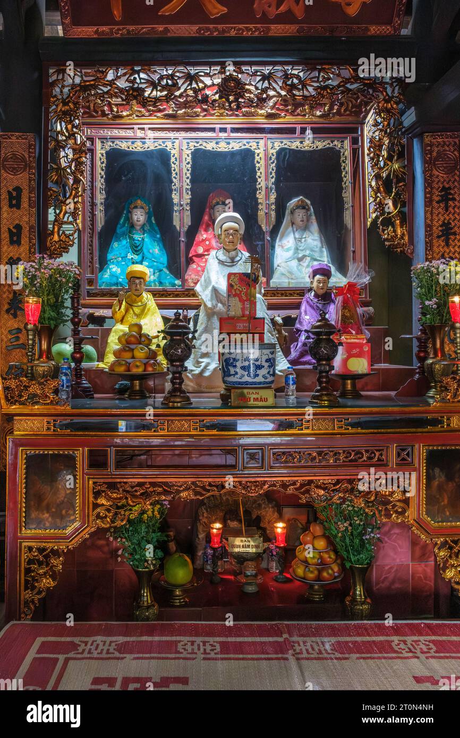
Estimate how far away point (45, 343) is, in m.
3.750
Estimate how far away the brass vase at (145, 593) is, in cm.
365.4
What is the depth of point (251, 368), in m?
3.490
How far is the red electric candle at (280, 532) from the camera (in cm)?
400.0
